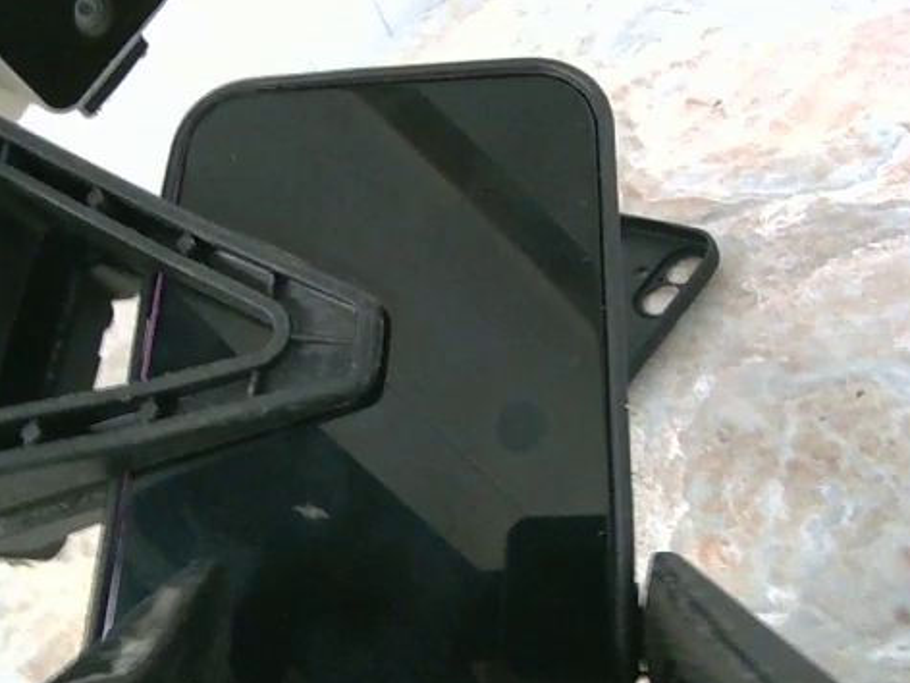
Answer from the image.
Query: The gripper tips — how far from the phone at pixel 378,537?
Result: The fingertips are 11 mm from the phone at pixel 378,537.
